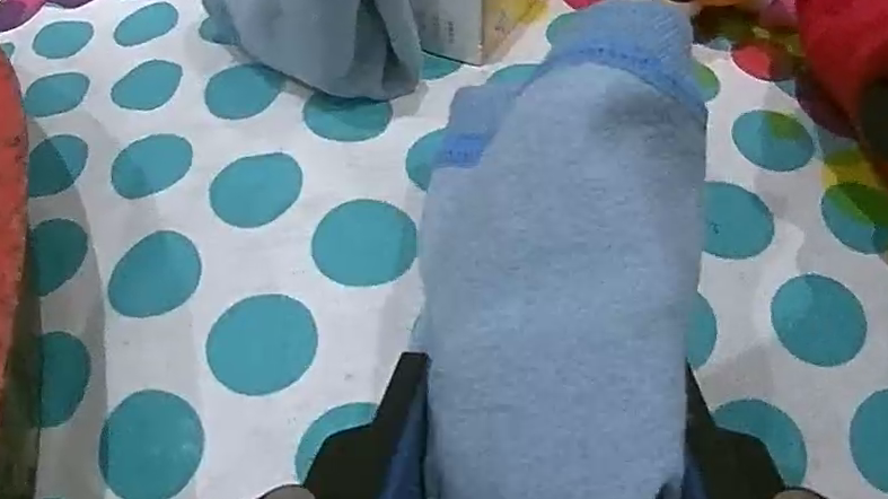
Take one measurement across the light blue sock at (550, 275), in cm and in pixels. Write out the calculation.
True size ≈ 4.2 cm
Opposite edges: (421, 267), (696, 285)
Size in pixels = √((696 − 421)² + (285 − 267)²) = 276 px
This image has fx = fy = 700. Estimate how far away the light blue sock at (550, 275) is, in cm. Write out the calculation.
Distance = focal length × true size / size in pixels = 700 × 4.2 / 276 = 10.7 cm
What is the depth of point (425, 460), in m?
0.10
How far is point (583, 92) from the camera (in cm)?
10.5
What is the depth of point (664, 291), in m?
0.10
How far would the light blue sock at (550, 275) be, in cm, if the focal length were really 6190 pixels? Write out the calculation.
Distance = focal length × true size / size in pixels = 6190 × 4.2 / 276 = 94.2 cm
